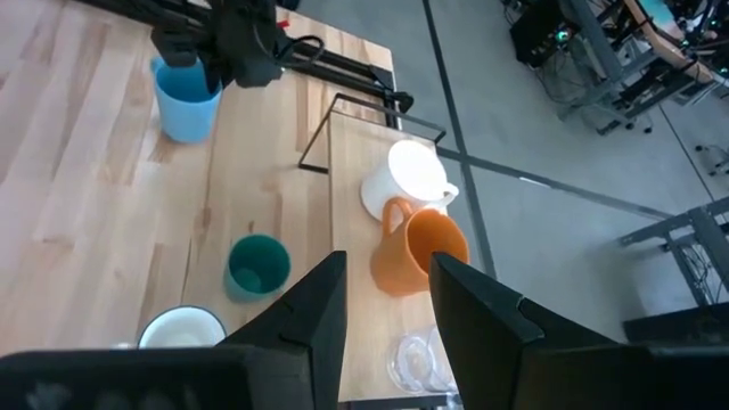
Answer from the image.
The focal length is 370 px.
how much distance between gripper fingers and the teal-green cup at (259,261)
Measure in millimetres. The gap from the gripper tips to the teal-green cup at (259,261) is around 447 millimetres.
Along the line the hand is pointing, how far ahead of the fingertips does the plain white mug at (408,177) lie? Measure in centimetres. Looking down the gripper's axis, the fingertips are behind the plain white mug at (408,177) by 33.4 centimetres.
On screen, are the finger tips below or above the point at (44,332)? In the photo, the finger tips are above the point at (44,332).
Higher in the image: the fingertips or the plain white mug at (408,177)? In the image, the plain white mug at (408,177) appears higher than the fingertips.
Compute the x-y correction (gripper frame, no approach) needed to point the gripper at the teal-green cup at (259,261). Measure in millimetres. Aligning the claw with the teal-green cup at (259,261) in the gripper's frame takes 156 millimetres left and 206 millimetres down.
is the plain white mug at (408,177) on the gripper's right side Yes.
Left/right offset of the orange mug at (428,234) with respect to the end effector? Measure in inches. The lateral move that lines the hand up with the orange mug at (428,234) is 2.7 inches right.
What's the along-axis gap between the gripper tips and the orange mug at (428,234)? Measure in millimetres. In the gripper's forward direction, the gap from the tips to the orange mug at (428,234) measures 314 millimetres.
